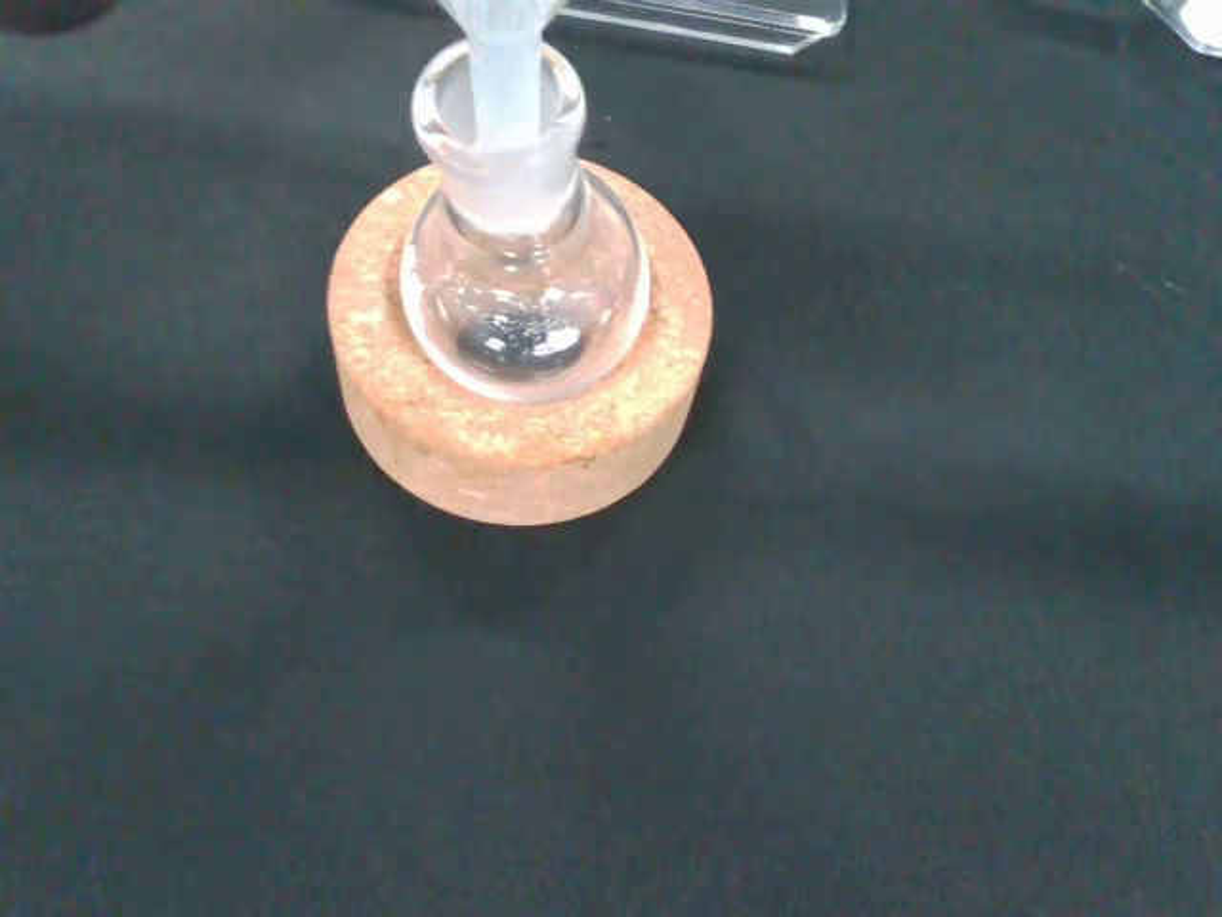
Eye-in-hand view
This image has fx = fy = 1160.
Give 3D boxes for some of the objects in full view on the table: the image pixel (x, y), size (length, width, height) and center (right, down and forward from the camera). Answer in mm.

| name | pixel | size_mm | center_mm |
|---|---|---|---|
| clear plastic object | [524, 276] | [48, 34, 83] | [-16, -32, 224] |

